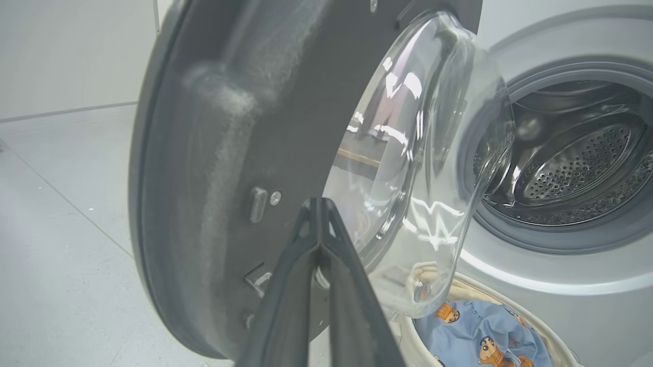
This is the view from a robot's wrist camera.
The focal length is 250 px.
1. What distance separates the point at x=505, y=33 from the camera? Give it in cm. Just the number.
36.4
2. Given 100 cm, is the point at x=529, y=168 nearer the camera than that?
Yes.
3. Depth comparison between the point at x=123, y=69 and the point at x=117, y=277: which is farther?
point at x=123, y=69
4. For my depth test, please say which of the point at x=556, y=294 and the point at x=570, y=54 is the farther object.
point at x=556, y=294
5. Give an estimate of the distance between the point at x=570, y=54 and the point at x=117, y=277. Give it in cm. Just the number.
98.3
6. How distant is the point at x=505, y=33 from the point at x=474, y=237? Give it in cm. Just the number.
37.7
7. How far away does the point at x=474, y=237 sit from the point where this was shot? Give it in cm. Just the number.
52.2
